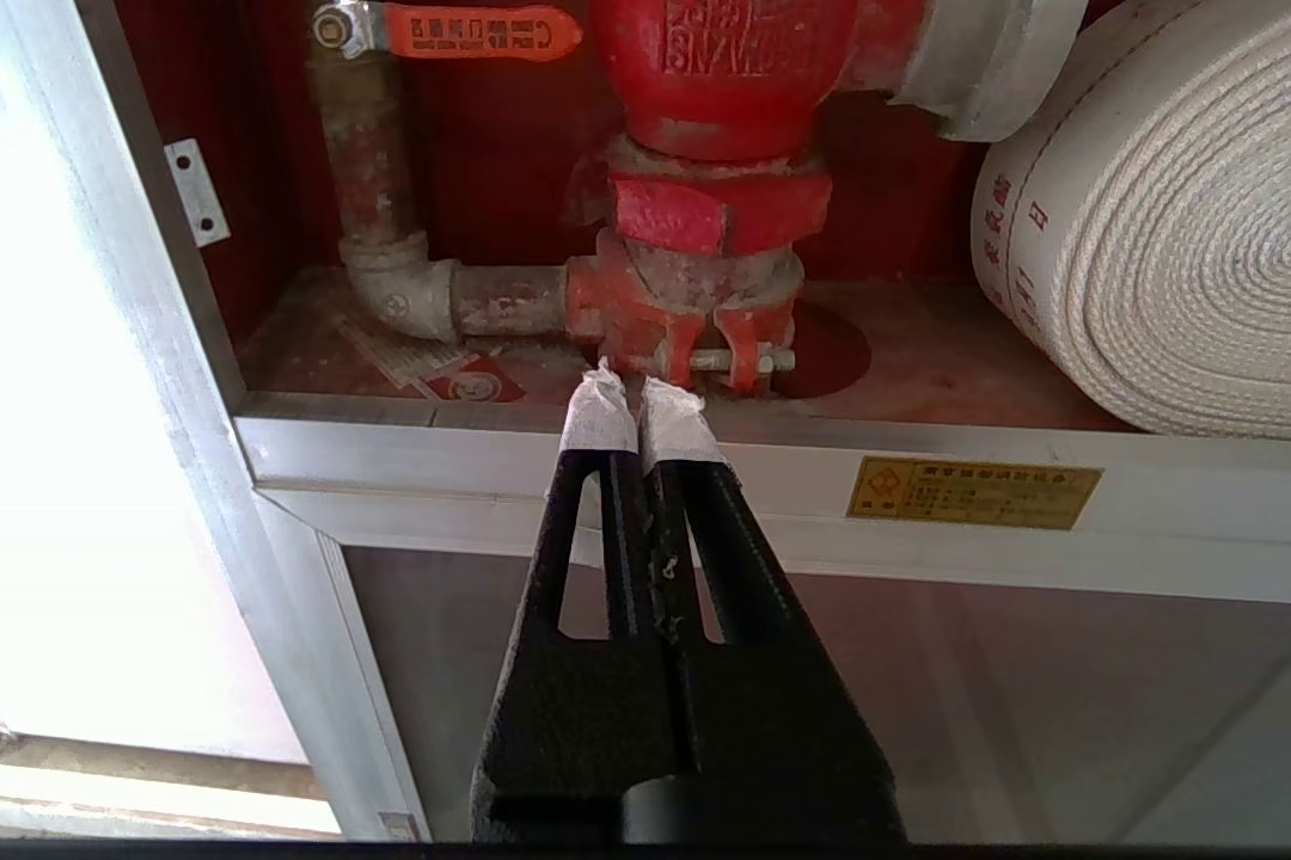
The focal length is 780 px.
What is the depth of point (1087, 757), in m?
0.435
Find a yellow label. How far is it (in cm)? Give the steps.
Position in the image: (972, 492)
Opposite edges: (855, 486), (1087, 499)
Span in the image = √((1087 − 855)² + (499 − 486)²) = 232 px
Physical span ≈ 9.3 cm
Distance from the camera = focal length × physical span / span in the image = 780 × 9.3 / 232 = 31.3 cm
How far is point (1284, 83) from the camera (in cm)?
25.2
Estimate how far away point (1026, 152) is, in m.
0.315
